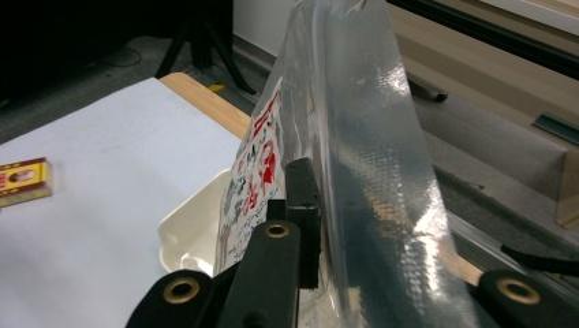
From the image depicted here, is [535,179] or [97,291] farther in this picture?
[535,179]

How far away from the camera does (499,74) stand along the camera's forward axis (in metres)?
1.101

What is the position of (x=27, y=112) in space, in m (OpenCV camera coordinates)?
(-1.155, -0.225, 1.302)

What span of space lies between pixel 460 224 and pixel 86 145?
1.292 m

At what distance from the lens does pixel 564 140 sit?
108.5 centimetres

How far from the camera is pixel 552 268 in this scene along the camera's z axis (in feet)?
3.394

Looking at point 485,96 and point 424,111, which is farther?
point 424,111

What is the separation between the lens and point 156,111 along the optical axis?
22.32 inches

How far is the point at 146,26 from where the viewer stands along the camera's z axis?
1.576 m

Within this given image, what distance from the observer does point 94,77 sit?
150.4cm

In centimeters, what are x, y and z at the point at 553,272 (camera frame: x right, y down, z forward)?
(93.1, 38.3, 103.8)

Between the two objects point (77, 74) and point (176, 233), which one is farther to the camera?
point (77, 74)

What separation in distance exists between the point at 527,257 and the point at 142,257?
1321 mm

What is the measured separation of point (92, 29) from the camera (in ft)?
4.467

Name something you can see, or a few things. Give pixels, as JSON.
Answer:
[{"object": "clear bag", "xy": [369, 149]}]

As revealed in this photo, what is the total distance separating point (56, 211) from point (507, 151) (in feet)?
6.018

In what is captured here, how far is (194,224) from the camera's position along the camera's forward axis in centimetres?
38.8

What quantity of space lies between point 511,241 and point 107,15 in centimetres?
202.8
